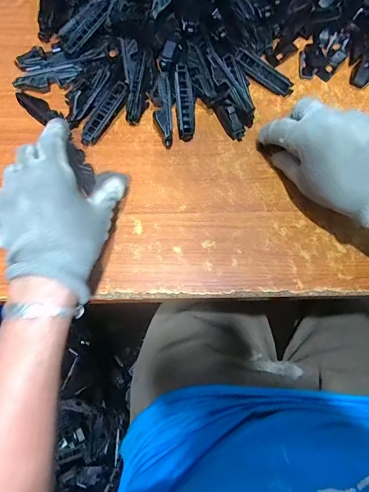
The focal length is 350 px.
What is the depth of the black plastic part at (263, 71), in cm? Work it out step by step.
Opposite edges: (235, 53), (290, 94)
Real size ≈ 7.9 cm
Apparent size = √((290 - 235)² + (94 - 53)²) = 69 px
Distance from the camera = focal length × real size / apparent size = 350 × 7.9 / 69 = 40.1 cm
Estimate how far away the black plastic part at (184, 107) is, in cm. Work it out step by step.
Opposite edges: (181, 62), (187, 142)
Real size ≈ 8.8 cm
Apparent size = √((187 - 181)² + (142 - 62)²) = 80 px
Distance from the camera = focal length × real size / apparent size = 350 × 8.8 / 80 = 38.5 cm
